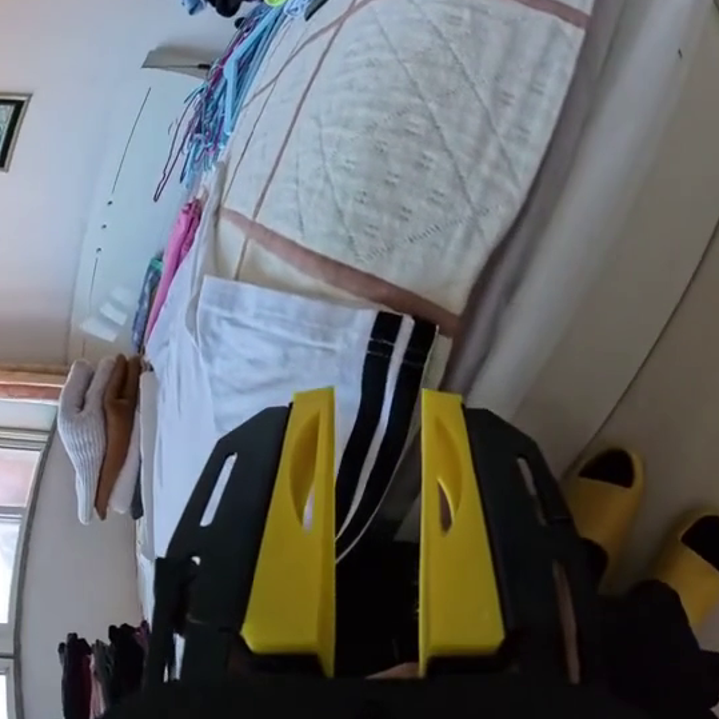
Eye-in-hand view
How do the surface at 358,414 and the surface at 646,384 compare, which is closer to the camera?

surface at 358,414

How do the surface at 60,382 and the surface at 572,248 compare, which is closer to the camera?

surface at 572,248

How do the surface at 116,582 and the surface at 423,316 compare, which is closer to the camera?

surface at 423,316

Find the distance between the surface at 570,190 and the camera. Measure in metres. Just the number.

0.184

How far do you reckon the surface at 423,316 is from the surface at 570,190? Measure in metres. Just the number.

0.113

